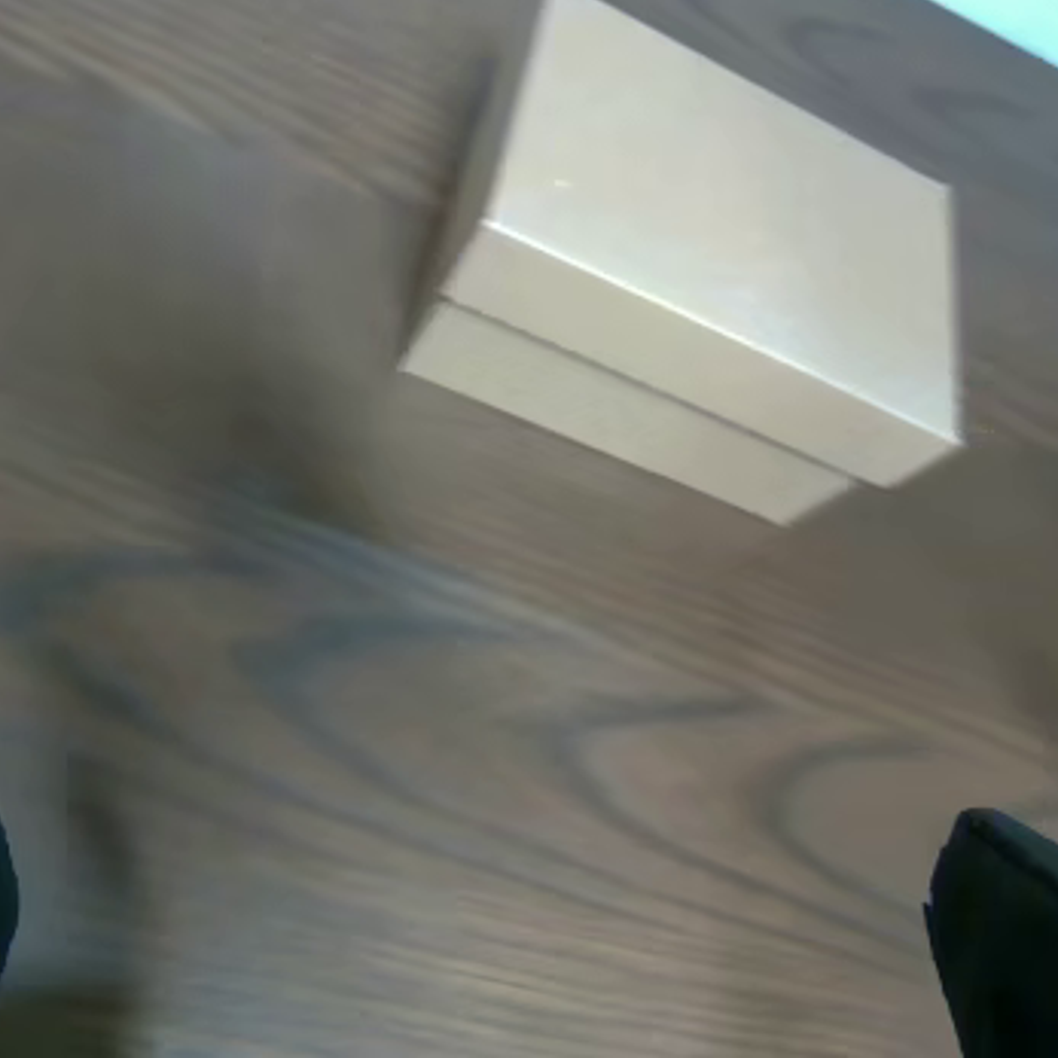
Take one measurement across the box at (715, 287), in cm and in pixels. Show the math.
True size ~ 15.6 cm
Edge pixels: (642, 465), (790, 107)
Apparent size = sqrt((790 - 642)**2 + (465 - 107)**2) = 387 px
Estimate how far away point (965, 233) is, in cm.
58.9
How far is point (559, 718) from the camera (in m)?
0.378
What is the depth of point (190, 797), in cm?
32.1
